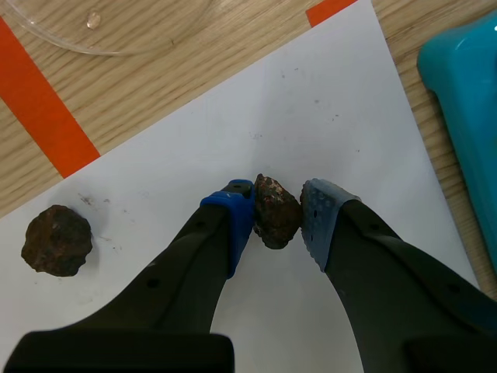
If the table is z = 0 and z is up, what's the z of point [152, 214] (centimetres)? 0.0 centimeters
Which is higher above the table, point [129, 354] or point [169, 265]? Point [129, 354]
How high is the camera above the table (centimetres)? 12.3 centimeters
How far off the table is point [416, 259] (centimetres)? 5.3 centimeters
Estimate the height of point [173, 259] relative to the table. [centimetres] 4.9 centimeters
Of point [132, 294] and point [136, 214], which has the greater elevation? Point [132, 294]
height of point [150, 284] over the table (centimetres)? 5.8 centimeters
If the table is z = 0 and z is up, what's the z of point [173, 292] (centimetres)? 6.1 centimeters
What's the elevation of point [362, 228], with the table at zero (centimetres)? 3.7 centimeters
